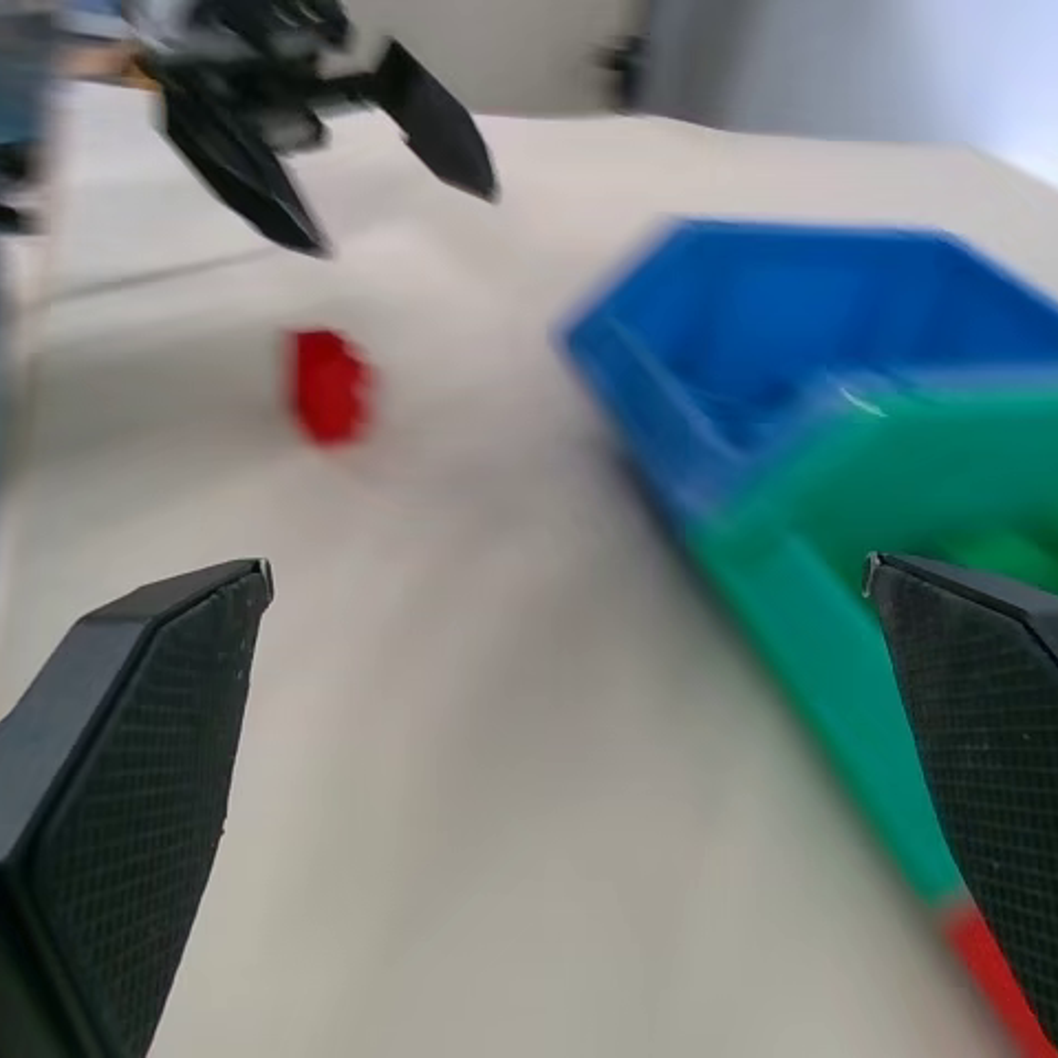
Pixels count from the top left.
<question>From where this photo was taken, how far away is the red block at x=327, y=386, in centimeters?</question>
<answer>The depth is 29.6 centimeters.</answer>
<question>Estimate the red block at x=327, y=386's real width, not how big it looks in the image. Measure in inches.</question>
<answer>I'd put it at 1.2 inches.</answer>
